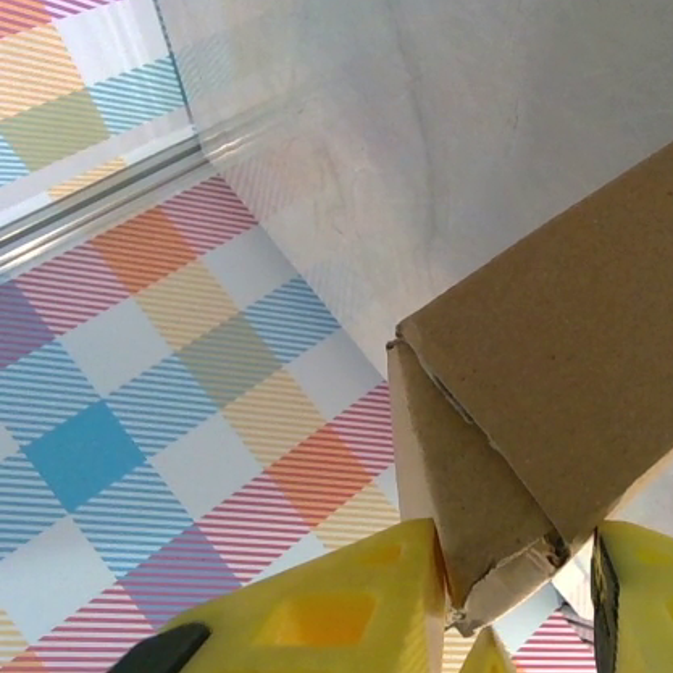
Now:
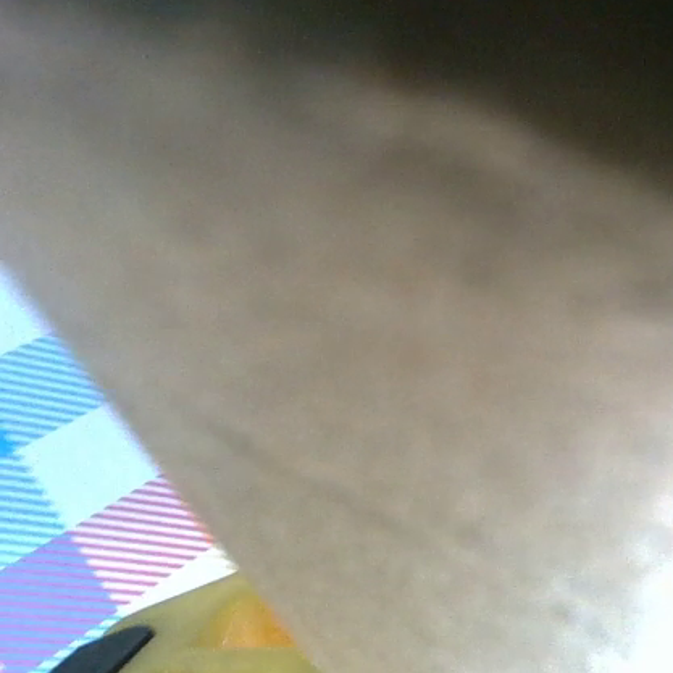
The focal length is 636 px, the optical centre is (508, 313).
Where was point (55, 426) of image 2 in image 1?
[175, 437]
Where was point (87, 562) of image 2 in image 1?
[213, 548]
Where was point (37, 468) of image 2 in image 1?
[165, 473]
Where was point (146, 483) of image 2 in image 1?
[252, 479]
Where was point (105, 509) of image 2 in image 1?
[222, 503]
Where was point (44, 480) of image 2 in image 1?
[171, 482]
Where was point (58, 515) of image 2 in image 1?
[186, 510]
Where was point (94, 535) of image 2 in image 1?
[215, 525]
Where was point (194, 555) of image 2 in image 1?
[298, 538]
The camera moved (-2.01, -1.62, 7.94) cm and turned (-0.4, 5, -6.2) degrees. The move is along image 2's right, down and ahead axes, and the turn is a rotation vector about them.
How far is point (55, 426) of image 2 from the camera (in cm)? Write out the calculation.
In image 1: (175, 437)
Lens distortion: small
With the camera's turn undone = (175, 437) rotated by (0.4, -5, 6.2) degrees = (89, 397)
Shift in x = 89 − 55 = 34 px
Pixels from centre = 89 − 508 = -419 px
Depth = (focal length × move right − pixels from centre × move ahead) ÷ shift = (636 × (-2.01) − (-419) × 7.94) ÷ 34 = (-1278.36 − (-3326.86)) ÷ 34 = 2048.5 ÷ 34 = 60.2 cm
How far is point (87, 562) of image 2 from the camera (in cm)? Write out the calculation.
In image 1: (213, 548)
Lens distortion: small
With the camera's turn undone = (213, 548) rotated by (0.4, -5, 6.2) degrees = (118, 516)
Shift in y = 516 − 562 = -46 px
Pixels from centre = 516 − 313 = 203 px
Depth = (focal length × move down − pixels from centre × move ahead) ÷ shift = (636 × (-1.62) − 203 × 7.94) ÷ (-46) = (-1030.32 − 1611.82) ÷ (-46) = -2642.14 ÷ (-46) = 57.4 cm
